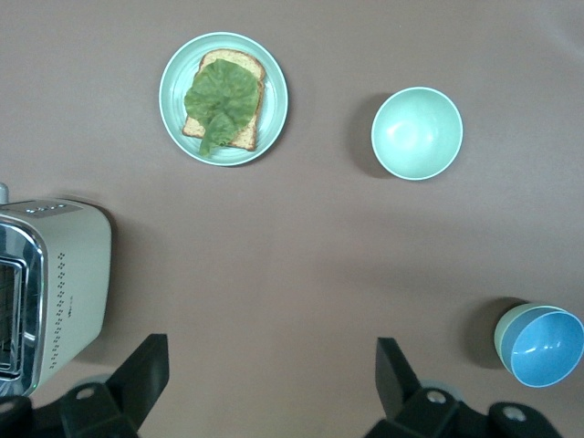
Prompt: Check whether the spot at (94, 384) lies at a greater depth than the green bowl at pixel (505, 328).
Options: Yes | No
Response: No

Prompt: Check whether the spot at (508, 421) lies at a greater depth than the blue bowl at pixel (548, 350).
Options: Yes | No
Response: No

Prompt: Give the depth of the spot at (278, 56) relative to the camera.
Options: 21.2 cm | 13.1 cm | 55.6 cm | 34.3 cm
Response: 55.6 cm

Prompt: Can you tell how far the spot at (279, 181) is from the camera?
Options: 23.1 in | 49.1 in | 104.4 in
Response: 23.1 in

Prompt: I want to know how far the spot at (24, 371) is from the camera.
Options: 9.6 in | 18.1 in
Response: 18.1 in

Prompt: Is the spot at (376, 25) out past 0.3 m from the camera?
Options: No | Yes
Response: Yes

